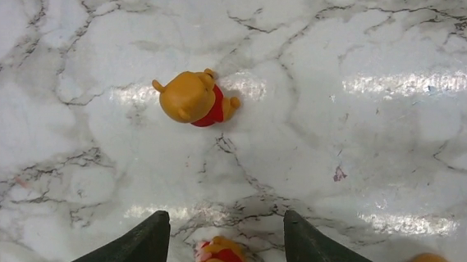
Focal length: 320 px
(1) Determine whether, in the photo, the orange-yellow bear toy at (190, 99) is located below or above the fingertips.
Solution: Above.
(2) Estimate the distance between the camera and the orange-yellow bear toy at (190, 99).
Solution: Around 149 mm.
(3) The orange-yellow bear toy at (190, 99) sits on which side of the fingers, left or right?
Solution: Left.
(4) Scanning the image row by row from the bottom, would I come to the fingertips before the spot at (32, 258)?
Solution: No.
